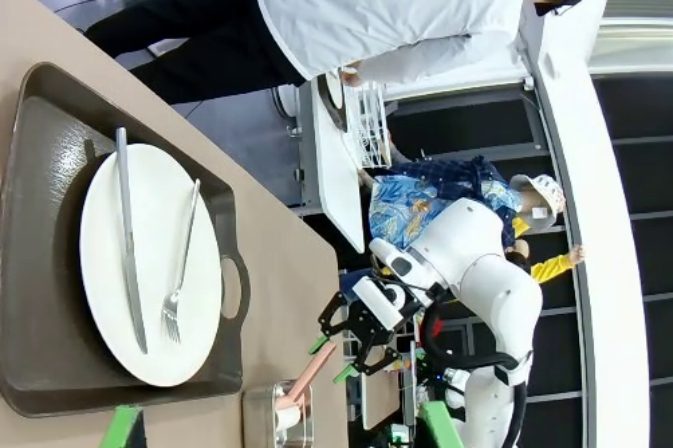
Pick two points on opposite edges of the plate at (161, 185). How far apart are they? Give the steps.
Actual size ≈ 25.1 cm
Opposite edges: (139, 144), (161, 386)
Size in the image = √((161 − 139)² + (386 − 144)²) = 243 px
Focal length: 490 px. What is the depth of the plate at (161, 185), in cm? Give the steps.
Distance = focal length × actual size / size in the image = 490 × 25.1 / 243 = 50.6 cm
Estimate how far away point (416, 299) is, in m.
0.671
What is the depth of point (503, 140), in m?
4.629
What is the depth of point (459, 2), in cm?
93.7
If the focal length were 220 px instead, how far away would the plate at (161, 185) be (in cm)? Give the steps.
Distance = focal length × actual size / size in the image = 220 × 25.1 / 243 = 22.7 cm
